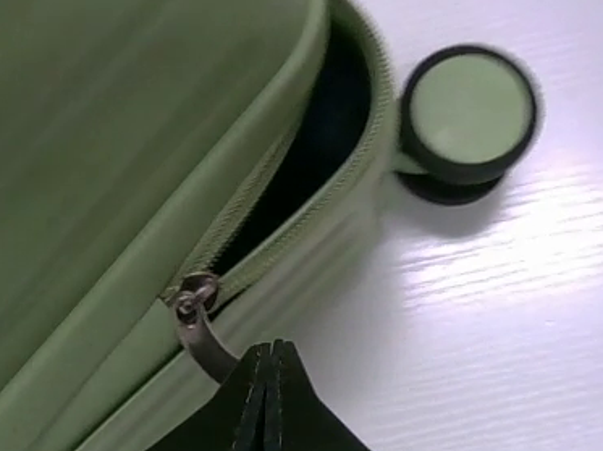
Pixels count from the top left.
how far apart the spot at pixel (472, 362) and the spot at pixel (371, 335)
Answer in m. Leave out the unit.
0.044
How much is the distance from the spot at pixel (597, 262) to the spot at pixel (18, 277)? Answer in m. Leave out the unit.
0.230
Is the spot at pixel (80, 374) further away from the camera than the spot at pixel (409, 304)?
no
Please verify whether the lens is less than 0.1 m from the spot at pixel (472, 362).
no
Distance from camera to the spot at pixel (597, 262) minus distance to the spot at pixel (18, 277): what is it? Answer in m. Leave out the unit.
0.134
